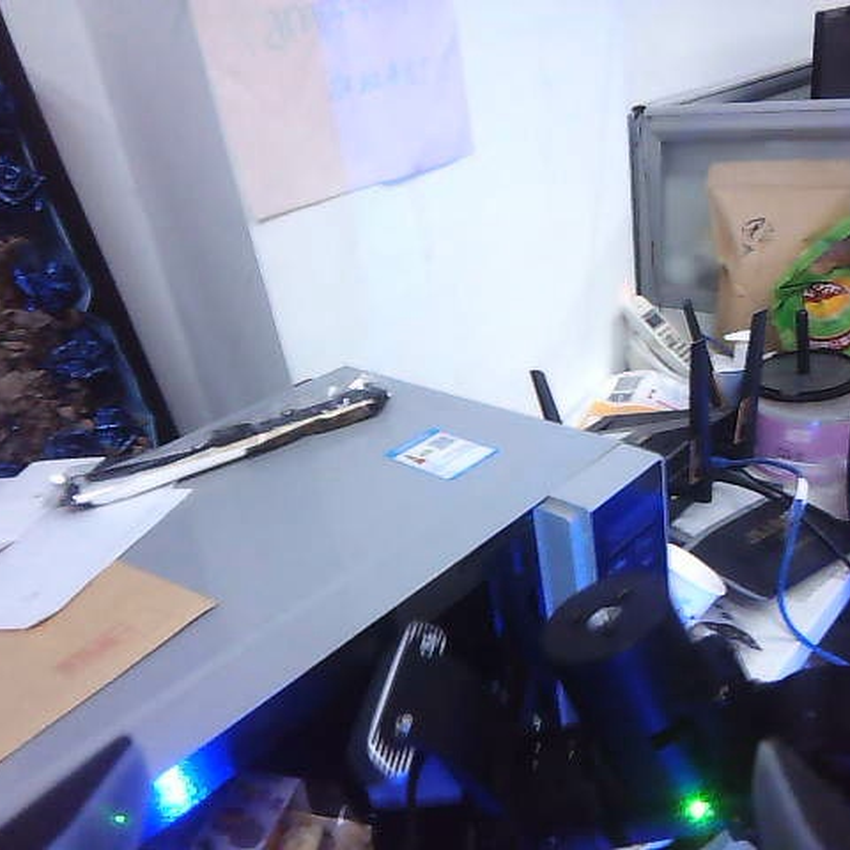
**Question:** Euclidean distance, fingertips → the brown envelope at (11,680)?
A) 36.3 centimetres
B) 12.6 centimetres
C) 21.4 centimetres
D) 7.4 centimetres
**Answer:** A)

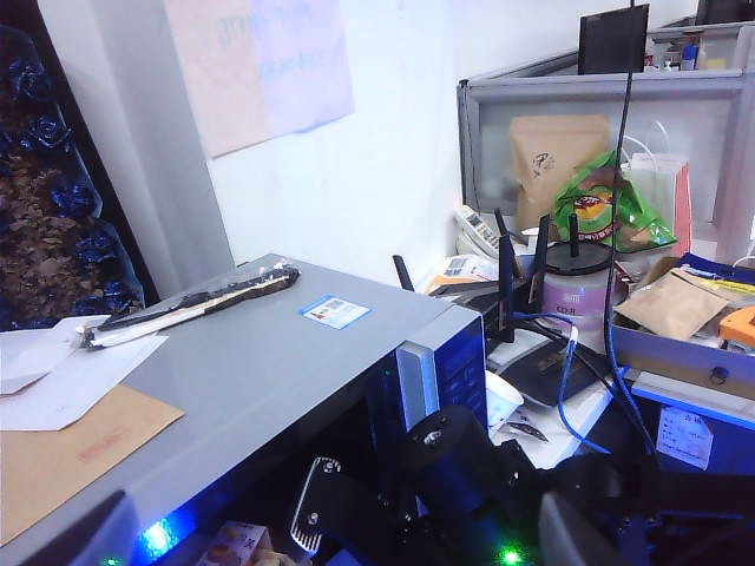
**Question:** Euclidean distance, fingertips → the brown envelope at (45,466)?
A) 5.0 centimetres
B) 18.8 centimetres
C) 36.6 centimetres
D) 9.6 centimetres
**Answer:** C)

